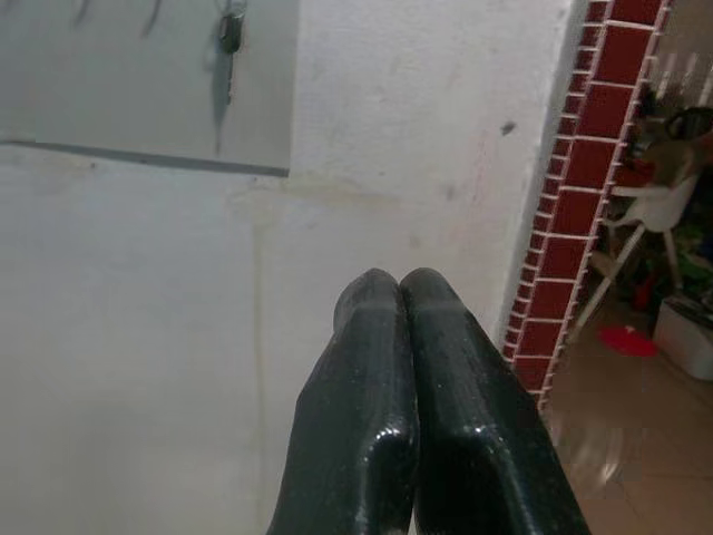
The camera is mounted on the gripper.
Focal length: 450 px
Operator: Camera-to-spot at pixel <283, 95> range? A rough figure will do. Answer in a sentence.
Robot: As far as I can tell, the spot at pixel <283, 95> is 0.44 metres from the camera.
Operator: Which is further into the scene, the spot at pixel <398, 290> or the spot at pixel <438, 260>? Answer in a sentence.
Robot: Of the spot at pixel <398, 290> and the spot at pixel <438, 260>, the one sitting further away is the spot at pixel <438, 260>.
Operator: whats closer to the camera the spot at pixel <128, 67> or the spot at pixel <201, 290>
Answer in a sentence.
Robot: Comparing how far the spot at pixel <128, 67> and the spot at pixel <201, 290> are from the camera, the nearer is the spot at pixel <128, 67>.
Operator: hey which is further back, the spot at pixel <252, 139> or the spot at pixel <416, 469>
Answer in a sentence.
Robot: Of the spot at pixel <252, 139> and the spot at pixel <416, 469>, the camera is farther from the spot at pixel <252, 139>.
